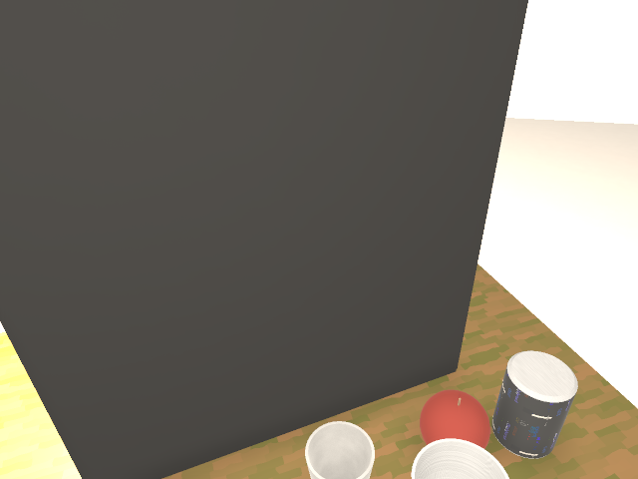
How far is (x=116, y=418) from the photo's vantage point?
47.6 centimetres

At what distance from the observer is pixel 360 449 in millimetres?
500

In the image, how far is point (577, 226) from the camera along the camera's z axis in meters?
2.149

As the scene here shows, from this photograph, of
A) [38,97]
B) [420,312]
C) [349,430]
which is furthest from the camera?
[420,312]

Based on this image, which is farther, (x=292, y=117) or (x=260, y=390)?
(x=260, y=390)

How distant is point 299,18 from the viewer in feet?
1.150

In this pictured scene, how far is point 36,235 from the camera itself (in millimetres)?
356

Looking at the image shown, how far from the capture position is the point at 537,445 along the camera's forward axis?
54.0 centimetres

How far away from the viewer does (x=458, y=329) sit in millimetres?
624

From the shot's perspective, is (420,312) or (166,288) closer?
(166,288)

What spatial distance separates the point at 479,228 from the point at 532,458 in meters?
0.281

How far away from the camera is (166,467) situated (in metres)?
0.542

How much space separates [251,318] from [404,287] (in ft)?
0.595

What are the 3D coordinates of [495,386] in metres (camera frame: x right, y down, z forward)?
(0.245, 0.204, 0.648)

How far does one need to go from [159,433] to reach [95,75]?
0.376 meters

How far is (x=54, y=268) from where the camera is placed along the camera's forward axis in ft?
1.229

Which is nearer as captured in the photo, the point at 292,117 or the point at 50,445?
the point at 292,117

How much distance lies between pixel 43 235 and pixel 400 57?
0.321 meters

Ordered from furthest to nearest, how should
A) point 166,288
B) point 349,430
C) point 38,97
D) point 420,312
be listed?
point 420,312 > point 349,430 > point 166,288 > point 38,97

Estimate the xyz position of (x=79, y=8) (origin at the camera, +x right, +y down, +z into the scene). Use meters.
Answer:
(-0.152, -0.147, 0.297)

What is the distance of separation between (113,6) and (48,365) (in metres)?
0.306

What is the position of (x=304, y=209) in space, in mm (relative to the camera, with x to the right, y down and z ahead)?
(-13, -28, 437)

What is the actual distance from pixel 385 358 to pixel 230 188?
12.61 inches
